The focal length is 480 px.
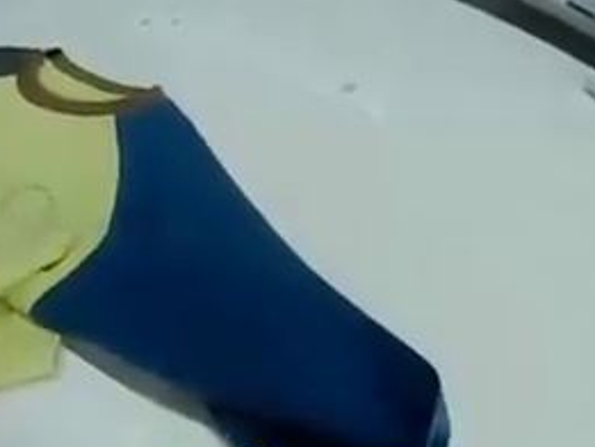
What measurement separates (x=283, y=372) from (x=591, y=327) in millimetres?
218

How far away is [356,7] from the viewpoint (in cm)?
63.1

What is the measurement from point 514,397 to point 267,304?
0.140 m

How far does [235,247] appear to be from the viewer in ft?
0.850

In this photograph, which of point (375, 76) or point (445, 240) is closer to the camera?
point (445, 240)

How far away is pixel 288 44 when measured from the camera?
1.569ft

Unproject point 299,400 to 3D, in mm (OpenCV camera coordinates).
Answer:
(1, 71, 185)

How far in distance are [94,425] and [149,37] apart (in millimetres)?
377

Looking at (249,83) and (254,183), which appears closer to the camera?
(254,183)

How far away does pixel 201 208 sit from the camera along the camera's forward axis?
27.4 cm

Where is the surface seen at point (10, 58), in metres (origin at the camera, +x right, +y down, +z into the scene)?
(-0.255, -0.151, 0.358)

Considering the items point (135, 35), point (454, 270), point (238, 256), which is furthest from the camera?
point (135, 35)

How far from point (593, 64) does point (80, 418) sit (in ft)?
8.359

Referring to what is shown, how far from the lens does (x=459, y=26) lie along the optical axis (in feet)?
2.322

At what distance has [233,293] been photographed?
23.6 centimetres

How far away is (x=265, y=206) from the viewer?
0.291 meters

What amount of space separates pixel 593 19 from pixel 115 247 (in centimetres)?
229.9

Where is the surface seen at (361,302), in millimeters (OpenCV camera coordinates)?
(34, 42, 253)

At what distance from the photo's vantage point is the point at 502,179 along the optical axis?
38.0cm

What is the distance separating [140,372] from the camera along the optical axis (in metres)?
0.197

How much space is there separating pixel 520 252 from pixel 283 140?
188 mm

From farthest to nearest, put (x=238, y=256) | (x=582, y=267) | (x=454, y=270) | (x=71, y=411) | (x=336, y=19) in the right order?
(x=336, y=19)
(x=582, y=267)
(x=454, y=270)
(x=238, y=256)
(x=71, y=411)

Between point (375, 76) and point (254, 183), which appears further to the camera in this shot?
point (375, 76)
